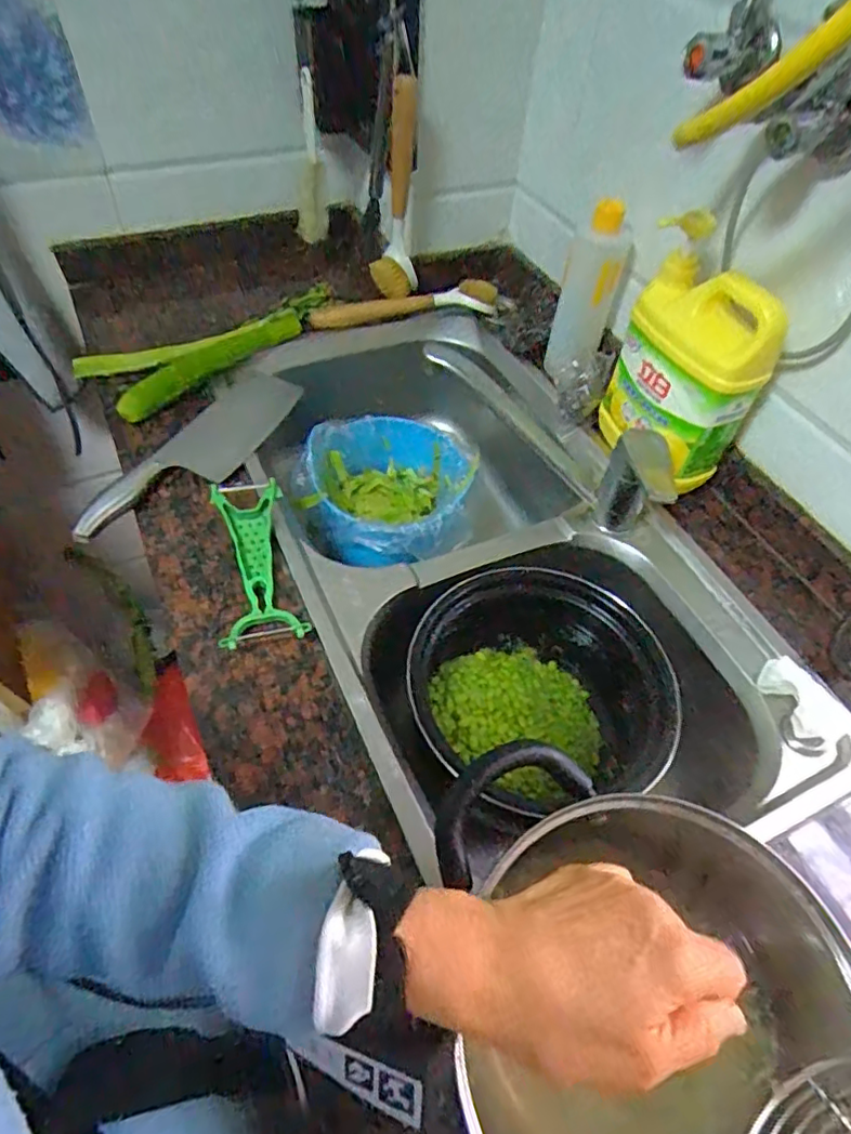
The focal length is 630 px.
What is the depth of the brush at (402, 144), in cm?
79.9
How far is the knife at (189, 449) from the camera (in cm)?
68.5
